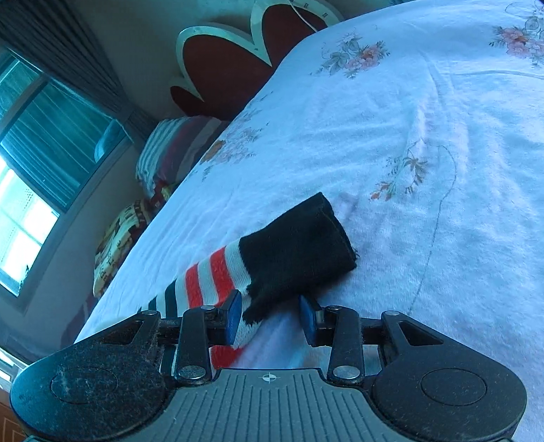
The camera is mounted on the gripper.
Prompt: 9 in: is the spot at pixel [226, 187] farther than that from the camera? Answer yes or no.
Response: Yes.

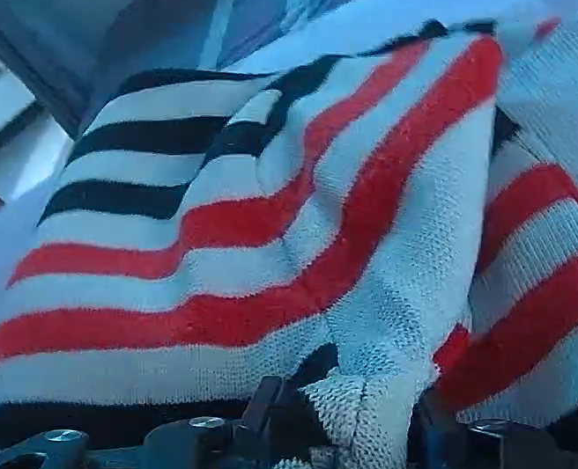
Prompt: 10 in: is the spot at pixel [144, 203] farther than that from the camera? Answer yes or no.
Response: No.

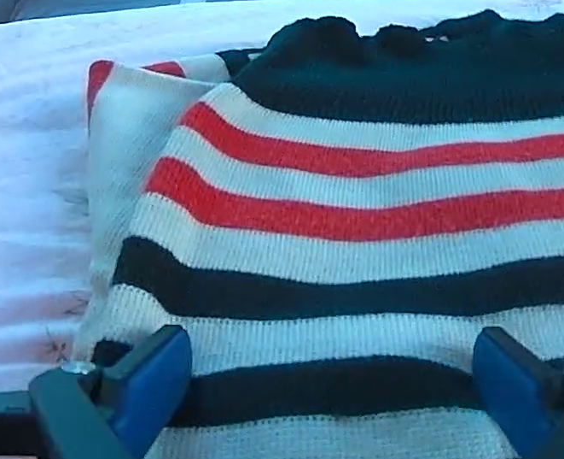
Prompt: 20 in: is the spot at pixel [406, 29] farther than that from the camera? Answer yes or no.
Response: No.

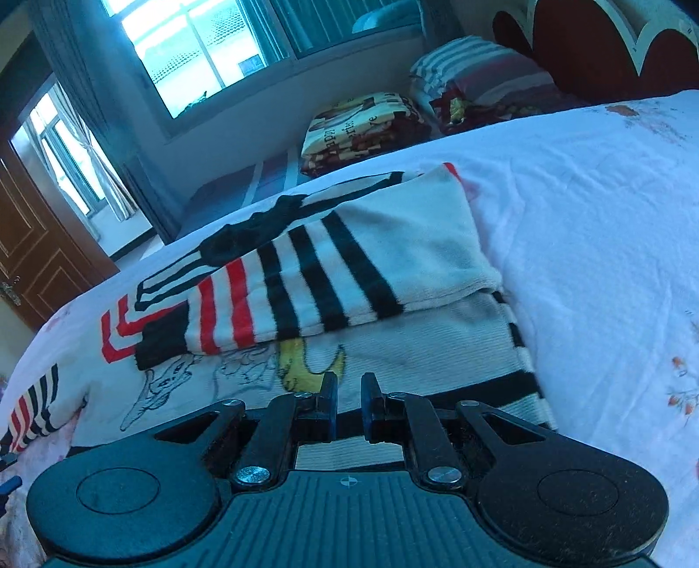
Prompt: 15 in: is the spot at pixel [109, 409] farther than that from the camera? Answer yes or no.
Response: No.

